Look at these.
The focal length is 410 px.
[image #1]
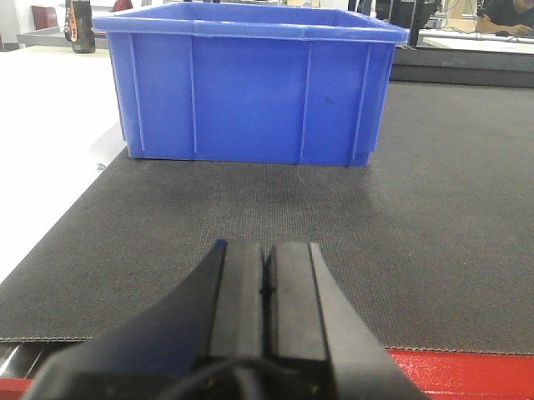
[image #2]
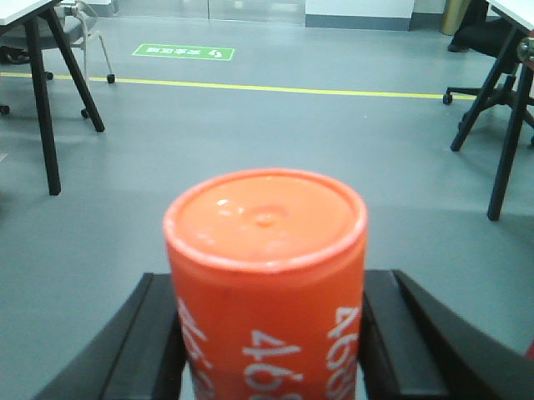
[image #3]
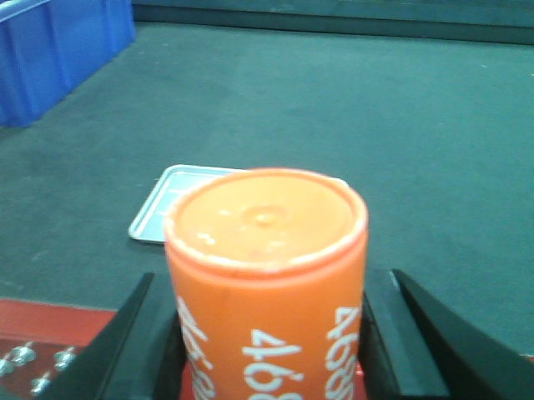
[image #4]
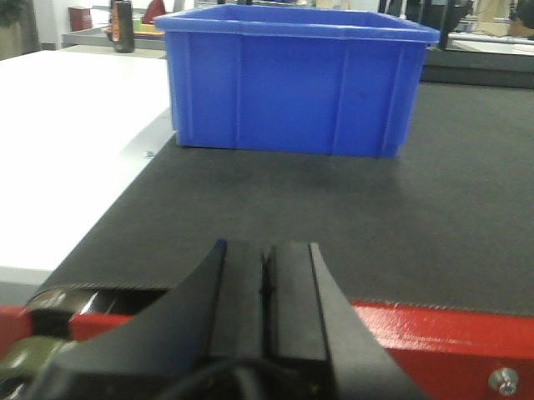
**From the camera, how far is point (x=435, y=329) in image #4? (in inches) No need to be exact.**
11 inches

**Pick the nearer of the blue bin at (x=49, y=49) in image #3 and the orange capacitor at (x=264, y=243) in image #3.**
the orange capacitor

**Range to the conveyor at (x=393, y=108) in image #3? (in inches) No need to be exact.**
28 inches

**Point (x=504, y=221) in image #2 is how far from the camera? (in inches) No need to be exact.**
66 inches

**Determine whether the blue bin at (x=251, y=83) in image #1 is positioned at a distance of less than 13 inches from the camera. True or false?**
false

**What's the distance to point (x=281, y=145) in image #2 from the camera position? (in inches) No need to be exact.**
83 inches

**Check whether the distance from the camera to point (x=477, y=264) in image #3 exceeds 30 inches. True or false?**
false

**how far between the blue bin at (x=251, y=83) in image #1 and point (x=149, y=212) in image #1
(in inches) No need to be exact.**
8 inches

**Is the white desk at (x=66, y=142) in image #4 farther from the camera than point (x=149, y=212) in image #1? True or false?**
true

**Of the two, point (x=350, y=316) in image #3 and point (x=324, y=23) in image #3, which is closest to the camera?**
point (x=350, y=316) in image #3

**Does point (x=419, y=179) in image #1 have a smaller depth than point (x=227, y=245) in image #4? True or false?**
false

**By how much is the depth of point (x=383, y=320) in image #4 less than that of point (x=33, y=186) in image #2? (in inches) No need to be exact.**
59 inches

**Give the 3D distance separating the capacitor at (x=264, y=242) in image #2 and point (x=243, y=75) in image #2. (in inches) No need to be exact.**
113 inches

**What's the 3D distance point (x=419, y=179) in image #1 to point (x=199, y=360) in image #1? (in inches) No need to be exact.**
19 inches

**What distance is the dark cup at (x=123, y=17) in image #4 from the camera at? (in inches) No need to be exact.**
47 inches

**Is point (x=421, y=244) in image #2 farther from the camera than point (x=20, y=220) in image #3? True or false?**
true

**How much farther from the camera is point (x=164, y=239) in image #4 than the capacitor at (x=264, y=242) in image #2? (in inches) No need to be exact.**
11 inches

